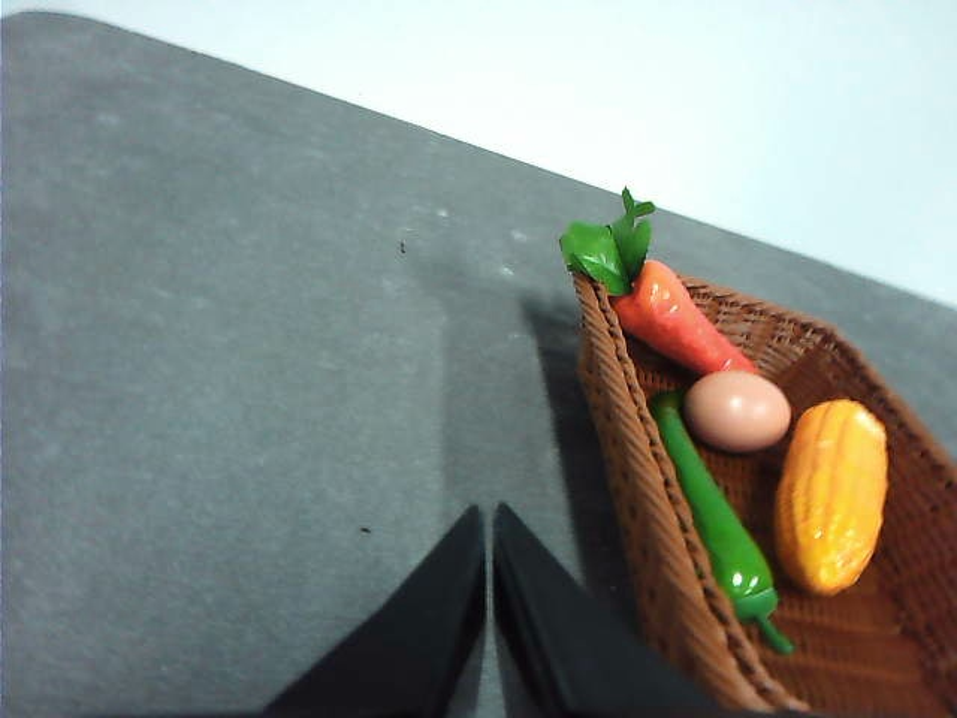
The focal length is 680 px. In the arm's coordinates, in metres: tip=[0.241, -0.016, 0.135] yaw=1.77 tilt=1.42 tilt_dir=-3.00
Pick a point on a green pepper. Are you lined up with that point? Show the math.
Green pepper: pixel (739, 567)
Going straight down, the gripper lands: below the picture
Offset right in the picture ≈ 0.127 m
Offset up in the picture ≈ 0.096 m
Picture right, in the arm's axes = (cos(yaw), sin(yaw)) = (cos(1.77), sin(1.77)) = (-0.198, 0.980)
Picture up, in the arm's axes = (-sin(yaw), cos(yaw)) = (-0.980, -0.198)
Move = offset right · picture right + offset up · picture up = 0.127 · (-0.198, 0.980) + 0.096 · (-0.980, -0.198) = (-0.119, 0.105) m
New position = tip + move = (0.241, -0.016) + (-0.119, 0.105) = (0.122, 0.089) m
Distance to move = √((-0.119)² + 0.105²) = 0.159 m
Lined up (within 0.02 m)? 0.159 ≥ 0.02, so no
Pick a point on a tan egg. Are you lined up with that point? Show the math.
Tan egg: pixel (736, 410)
Going straight down, the gripper lands: below the picture
Offset right in the picture ≈ 0.159 m
Offset up in the picture ≈ 0.206 m
Picture right, in the arm's axes = (cos(yaw), sin(yaw)) = (cos(1.77), sin(1.77)) = (-0.198, 0.980)
Picture up, in the arm's axes = (-sin(yaw), cos(yaw)) = (-0.980, -0.198)
Move = offset right · picture right + offset up · picture up = 0.159 · (-0.198, 0.980) + 0.206 · (-0.980, -0.198) = (-0.233, 0.115) m
New position = tip + move = (0.241, -0.016) + (-0.233, 0.115) = (0.008, 0.099) m
Distance to move = √((-0.233)² + 0.115²) = 0.260 m
Lined up (within 0.02 m)? 0.260 ≥ 0.02, so no
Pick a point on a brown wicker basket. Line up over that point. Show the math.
Brown wicker basket: pixel (875, 654)
Going straight down, the gripper lands: below the picture
Offset right in the picture ≈ 0.213 m
Offset up in the picture ≈ 0.101 m
Picture right, in the arm's axes = (cos(yaw), sin(yaw)) = (cos(1.77), sin(1.77)) = (-0.198, 0.980)
Picture up, in the arm's axes = (-sin(yaw), cos(yaw)) = (-0.980, -0.198)
Move = offset right · picture right + offset up · picture up = 0.213 · (-0.198, 0.980) + 0.101 · (-0.980, -0.198) = (-0.141, 0.189) m
New position = tip + move = (0.241, -0.016) + (-0.141, 0.189) = (0.100, 0.173) m
Distance to move = √((-0.141)² + 0.189²) = 0.236 m
Lined up before the move (within 0.02 m)? 0.236 ≥ 0.02, so no
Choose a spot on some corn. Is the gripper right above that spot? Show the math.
Corn: pixel (832, 489)
Going straight down, the gripper lands: below the picture
Offset right in the picture ≈ 0.181 m
Offset up in the picture ≈ 0.143 m
Picture right, in the arm's axes = (cos(yaw), sin(yaw)) = (cos(1.77), sin(1.77)) = (-0.198, 0.980)
Picture up, in the arm's axes = (-sin(yaw), cos(yaw)) = (-0.980, -0.198)
Move = offset right · picture right + offset up · picture up = 0.181 · (-0.198, 0.980) + 0.143 · (-0.980, -0.198) = (-0.176, 0.149) m
New position = tip + move = (0.241, -0.016) + (-0.176, 0.149) = (0.065, 0.133) m
Distance to move = √((-0.176)² + 0.149²) = 0.231 m
Lined up (within 0.02 m)? 0.231 ≥ 0.02, so no
